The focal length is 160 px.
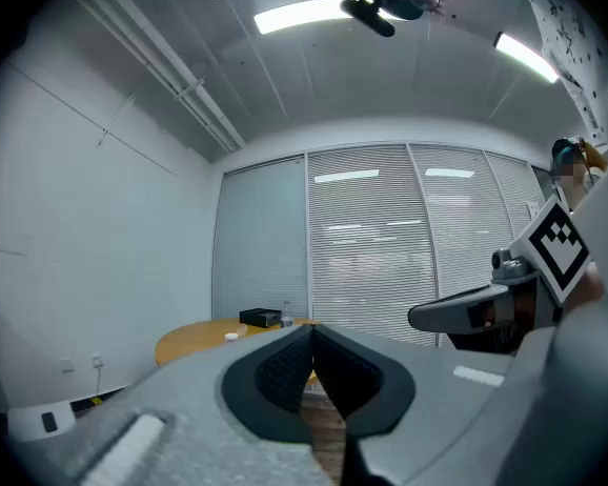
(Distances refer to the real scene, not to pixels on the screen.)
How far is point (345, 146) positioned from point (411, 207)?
0.96 meters

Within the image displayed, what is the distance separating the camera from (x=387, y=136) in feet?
4.85

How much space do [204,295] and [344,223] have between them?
1.66 meters

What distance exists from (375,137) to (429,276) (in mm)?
1570

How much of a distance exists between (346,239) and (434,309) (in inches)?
50.79

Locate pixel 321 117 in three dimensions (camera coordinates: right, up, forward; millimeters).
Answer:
(213, 1658, 1766)

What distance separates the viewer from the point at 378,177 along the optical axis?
142.4 cm

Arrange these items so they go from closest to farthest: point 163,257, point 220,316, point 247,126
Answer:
point 163,257 → point 220,316 → point 247,126

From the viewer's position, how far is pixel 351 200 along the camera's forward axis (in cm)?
143.8

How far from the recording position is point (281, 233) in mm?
1540

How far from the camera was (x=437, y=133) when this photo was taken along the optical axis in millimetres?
1346

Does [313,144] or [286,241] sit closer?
[286,241]

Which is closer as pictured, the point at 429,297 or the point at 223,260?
the point at 429,297

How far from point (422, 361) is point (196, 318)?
2043mm

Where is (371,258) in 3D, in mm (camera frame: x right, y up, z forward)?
(581, -130, 1283)

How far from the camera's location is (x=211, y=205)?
6.037 feet

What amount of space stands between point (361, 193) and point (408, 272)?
851 mm

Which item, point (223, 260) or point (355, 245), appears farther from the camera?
point (223, 260)

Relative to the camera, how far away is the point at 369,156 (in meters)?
1.50

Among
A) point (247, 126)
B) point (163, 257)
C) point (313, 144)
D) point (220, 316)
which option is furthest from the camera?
point (247, 126)

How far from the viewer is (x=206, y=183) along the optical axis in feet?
6.44

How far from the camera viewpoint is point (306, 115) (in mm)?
1841

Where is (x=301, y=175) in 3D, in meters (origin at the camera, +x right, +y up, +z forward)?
(-0.032, 0.738, 1.646)
